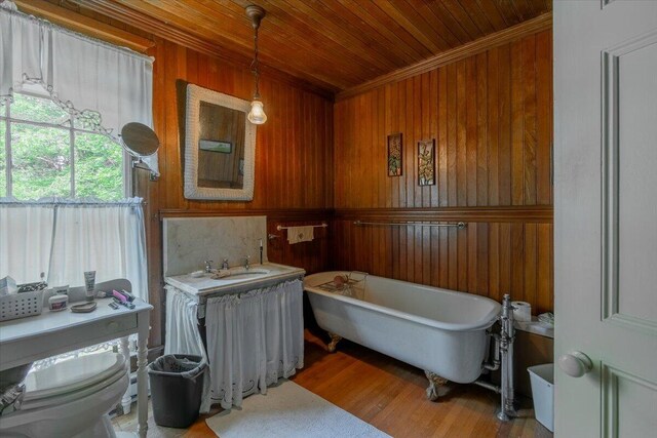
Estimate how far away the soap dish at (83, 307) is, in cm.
157.4
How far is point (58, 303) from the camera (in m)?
1.578
